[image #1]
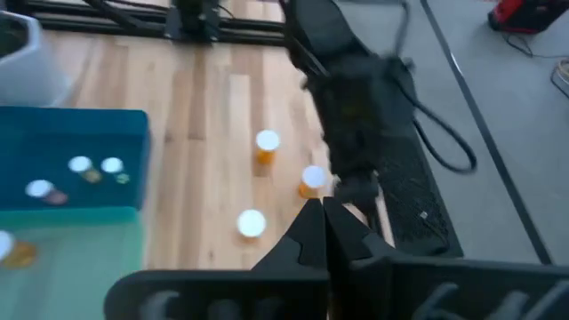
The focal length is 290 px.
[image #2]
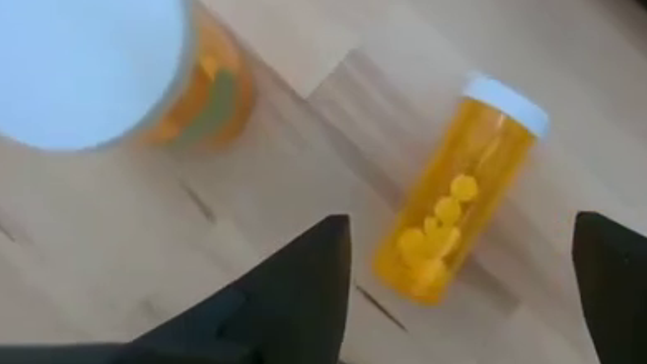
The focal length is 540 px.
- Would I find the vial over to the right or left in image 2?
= right
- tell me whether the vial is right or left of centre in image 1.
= left
